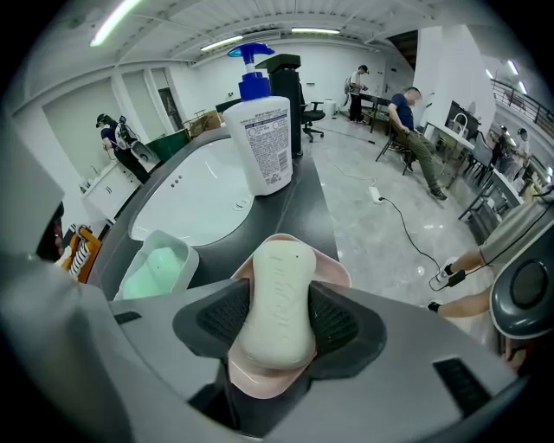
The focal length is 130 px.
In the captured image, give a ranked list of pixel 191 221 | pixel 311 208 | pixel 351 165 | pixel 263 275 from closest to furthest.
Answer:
pixel 263 275 → pixel 311 208 → pixel 191 221 → pixel 351 165

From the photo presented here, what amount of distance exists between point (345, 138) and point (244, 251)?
296.2 cm

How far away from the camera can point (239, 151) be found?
13.8cm

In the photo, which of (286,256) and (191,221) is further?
(191,221)

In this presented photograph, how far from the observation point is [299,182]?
0.649 feet

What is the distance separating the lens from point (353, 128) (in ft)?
8.582

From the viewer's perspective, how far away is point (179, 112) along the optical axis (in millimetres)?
2917

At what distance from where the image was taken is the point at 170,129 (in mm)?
2745

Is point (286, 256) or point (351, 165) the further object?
point (351, 165)

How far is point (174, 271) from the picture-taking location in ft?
0.335

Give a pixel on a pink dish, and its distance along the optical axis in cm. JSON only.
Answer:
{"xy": [334, 270], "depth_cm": 11.3}

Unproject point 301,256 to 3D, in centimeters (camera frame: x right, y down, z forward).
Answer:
(1.8, 3.0, 9.9)

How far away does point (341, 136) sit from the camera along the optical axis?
2.277m

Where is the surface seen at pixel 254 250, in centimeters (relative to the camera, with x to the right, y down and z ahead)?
(-2.6, 3.5, 13.6)

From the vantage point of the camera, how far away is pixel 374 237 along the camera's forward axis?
91.3 centimetres

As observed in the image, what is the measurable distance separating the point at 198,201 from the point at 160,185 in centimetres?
11.9

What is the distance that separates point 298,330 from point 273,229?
0.102 m

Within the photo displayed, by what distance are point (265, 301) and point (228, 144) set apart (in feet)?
1.717
